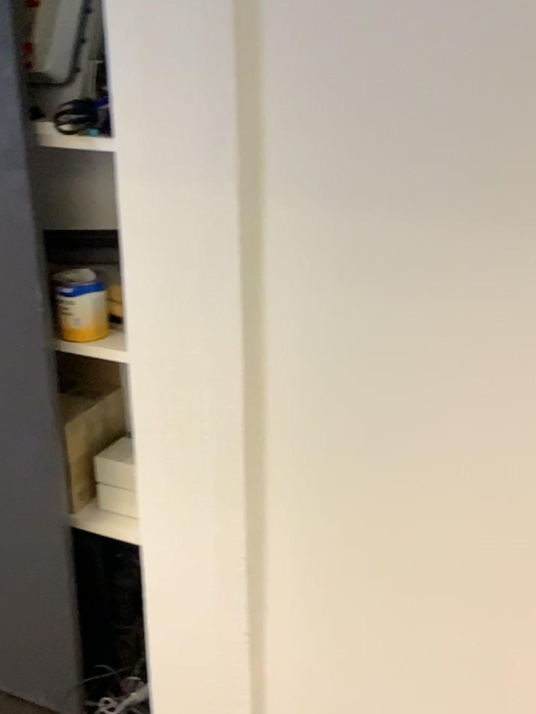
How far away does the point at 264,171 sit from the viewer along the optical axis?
59.4 inches

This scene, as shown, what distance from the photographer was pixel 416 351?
1.50m

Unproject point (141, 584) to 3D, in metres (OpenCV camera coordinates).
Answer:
(-0.24, 0.43, 1.91)

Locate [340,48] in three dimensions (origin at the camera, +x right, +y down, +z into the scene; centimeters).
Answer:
(10, -43, 140)

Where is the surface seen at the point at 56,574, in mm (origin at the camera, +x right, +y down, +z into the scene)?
(-442, 454, 2086)

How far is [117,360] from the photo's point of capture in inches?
81.9

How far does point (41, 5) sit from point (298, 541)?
1.05m

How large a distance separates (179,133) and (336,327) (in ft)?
1.25

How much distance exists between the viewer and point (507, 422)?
147cm

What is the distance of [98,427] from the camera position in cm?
208

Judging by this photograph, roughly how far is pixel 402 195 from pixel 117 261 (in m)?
0.68

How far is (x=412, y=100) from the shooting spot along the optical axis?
1375 millimetres

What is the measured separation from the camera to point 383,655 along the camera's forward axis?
1.72m

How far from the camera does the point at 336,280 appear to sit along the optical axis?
4.99 ft

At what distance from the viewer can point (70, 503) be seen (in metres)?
2.08
